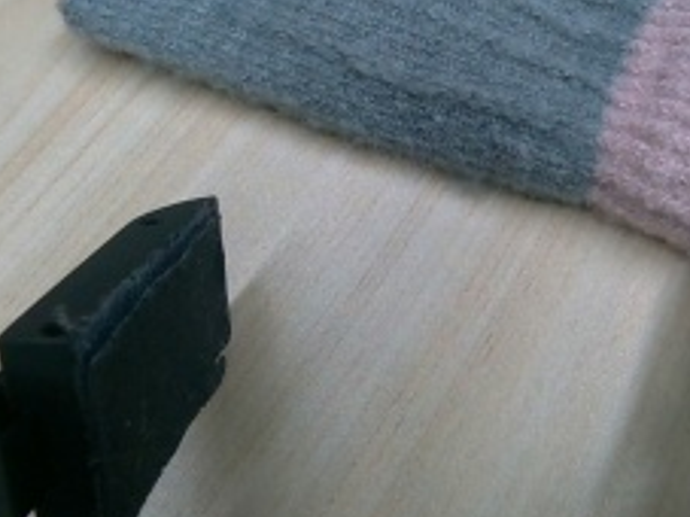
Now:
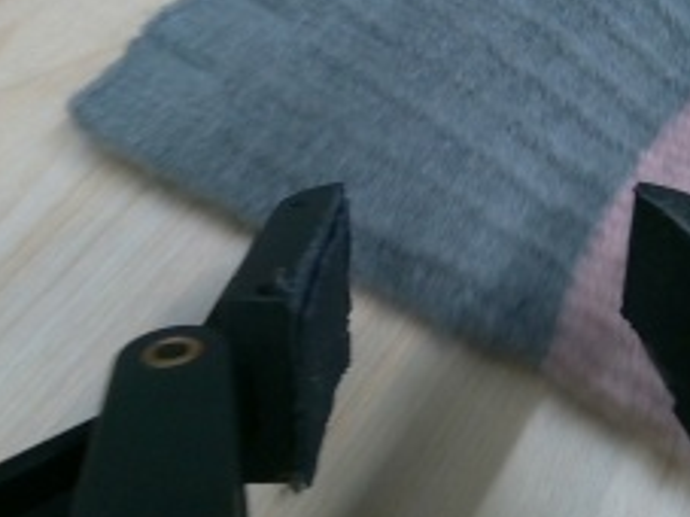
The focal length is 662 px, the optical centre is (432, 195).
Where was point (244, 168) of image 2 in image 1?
[245, 37]
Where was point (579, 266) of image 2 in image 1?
[615, 84]
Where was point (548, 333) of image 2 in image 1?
[588, 155]
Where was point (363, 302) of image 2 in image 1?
[384, 157]
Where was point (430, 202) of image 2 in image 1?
[442, 41]
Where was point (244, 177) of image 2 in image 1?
[246, 46]
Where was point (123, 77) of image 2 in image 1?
out of view
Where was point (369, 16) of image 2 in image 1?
out of view
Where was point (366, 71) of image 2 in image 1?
out of view
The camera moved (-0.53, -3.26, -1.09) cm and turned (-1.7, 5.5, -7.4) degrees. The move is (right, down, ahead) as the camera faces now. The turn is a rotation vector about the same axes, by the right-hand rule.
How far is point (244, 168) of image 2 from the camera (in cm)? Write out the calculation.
In image 1: (245, 37)
Lens distortion: small
Without the rotation = (245, 37) rotated by (1.7, -5.5, 7.4) degrees = (197, -17)
Disparity in y = -17 - 168 = -185 px
Pixels from centre = -17 - 195 = -212 px
Depth = (focal length * move down - pixels from centre * move ahead) / disparity = (662 * (-3.26) - (-212) * (-1.09)) / (-185) = (-2158.12 - 231.08) / (-185) = -2389.2 / (-185) = 12.9 cm
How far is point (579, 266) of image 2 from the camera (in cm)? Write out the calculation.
In image 1: (615, 84)
Lens distortion: small
Without the rotation = (615, 84) rotated by (1.7, -5.5, 7.4) degrees = (563, 87)
Disparity in y = 87 - 266 = -179 px
Pixels from centre = 87 - 195 = -108 px
Depth = (focal length * move down - pixels from centre * move ahead) / disparity = (662 * (-3.26) - (-108) * (-1.09)) / (-179) = (-2158.12 - 117.72) / (-179) = -2275.84 / (-179) = 12.7 cm
